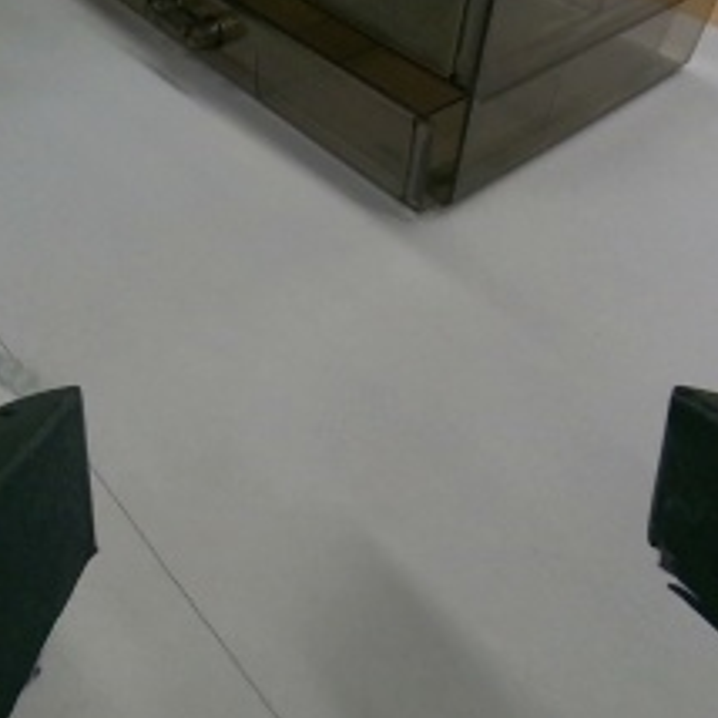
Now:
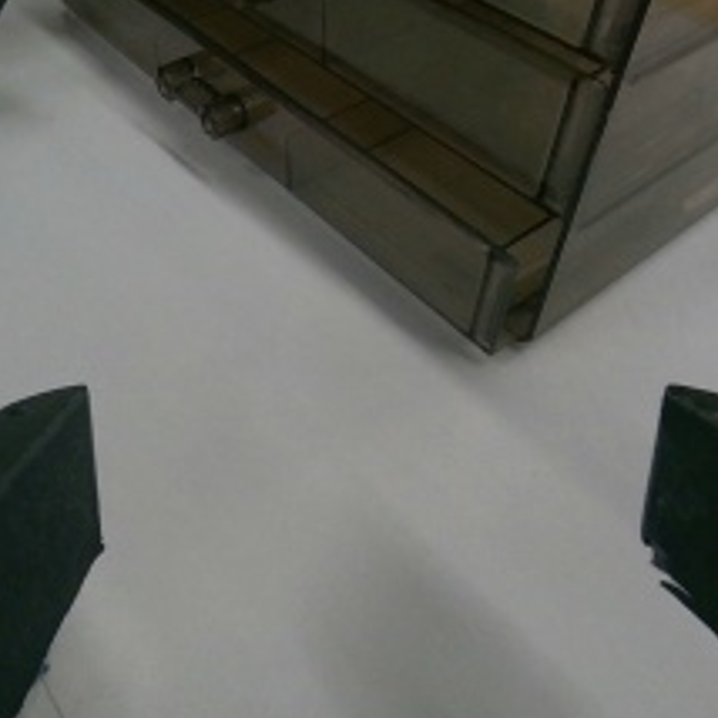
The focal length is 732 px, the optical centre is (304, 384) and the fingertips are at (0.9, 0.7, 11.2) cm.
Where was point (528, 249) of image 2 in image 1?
[445, 121]
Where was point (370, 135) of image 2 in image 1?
[333, 49]
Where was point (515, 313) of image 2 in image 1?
[437, 185]
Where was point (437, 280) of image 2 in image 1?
[378, 162]
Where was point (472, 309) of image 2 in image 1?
[404, 176]
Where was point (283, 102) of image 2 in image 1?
[254, 19]
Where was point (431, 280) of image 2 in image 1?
[373, 162]
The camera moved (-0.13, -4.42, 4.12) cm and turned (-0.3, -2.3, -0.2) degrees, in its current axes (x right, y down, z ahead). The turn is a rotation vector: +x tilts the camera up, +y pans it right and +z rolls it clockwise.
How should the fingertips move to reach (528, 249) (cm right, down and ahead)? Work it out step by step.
Match in image 1: (445, 121)
Lens distortion: small
With the camera's turn undone = (445, 121) rotated by (0.3, 2.3, 0.2) degrees = (477, 115)
Shift in y = 115 - 249 = -134 px
Pixels from centre = 115 - 384 = -269 px
Depth = (focal length * move down - pixels from centre * move ahead) / shift = (732 * (-4.42) - (-269) * 4.12) / (-134) = (-3235.44 - (-1108.28)) / (-134) = -2127.16 / (-134) = 15.9 cm
Right of the camera = (x - centre x) * depth / focal length = (528 - 304) * 15.9 / 732 = 4.9 cm
Down from the camera = (y - centre y) * depth / focal length = (249 - 384) * 15.9 / 732 = -2.9 cm
Offset = (right, down, depth) - fingertips = (4.9, -2.9, 15.9) - (0.9, 0.7, 11.2) = (4.0, -3.6, 4.7) cm
If I closed now, would that point be between the fingertips? no
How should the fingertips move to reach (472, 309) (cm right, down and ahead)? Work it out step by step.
Match in image 1: (404, 176)
Lens distortion: small
With the camera's turn undone = (404, 176) rotated by (0.3, 2.3, 0.2) degrees = (435, 171)
Shift in y = 171 - 309 = -138 px
Pixels from centre = 171 - 384 = -213 px
Depth = (focal length * move down - pixels from centre * move ahead) / shift = (732 * (-4.42) - (-213) * 4.12) / (-138) = (-3235.44 - (-877.56)) / (-138) = -2357.88 / (-138) = 17.1 cm
Right of the camera = (x - centre x) * depth / focal length = (472 - 304) * 17.1 / 732 = 3.9 cm
Down from the camera = (y - centre y) * depth / focal length = (309 - 384) * 17.1 / 732 = -1.8 cm
Offset = (right, down, depth) - fingertips = (3.9, -1.8, 17.1) - (0.9, 0.7, 11.2) = (3.0, -2.5, 5.9) cm
If I closed now, would that point be between the fingertips? no
